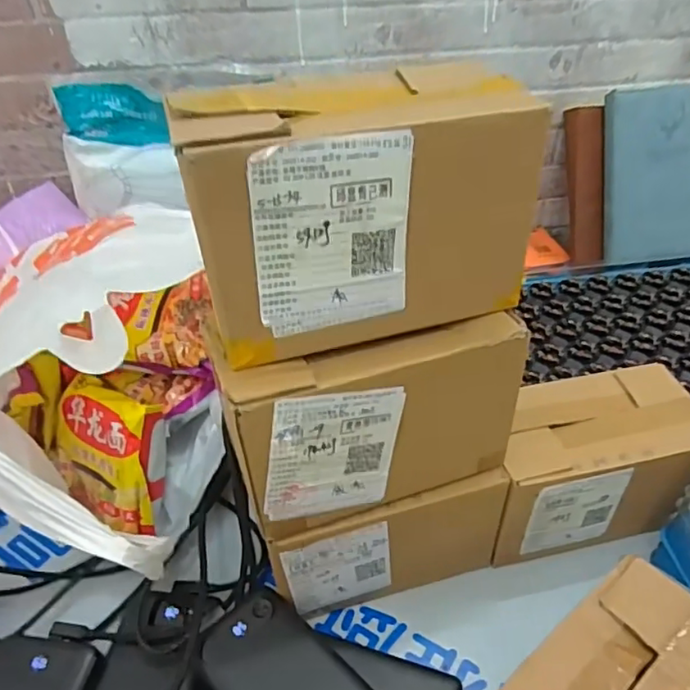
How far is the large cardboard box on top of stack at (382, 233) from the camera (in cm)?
32.9
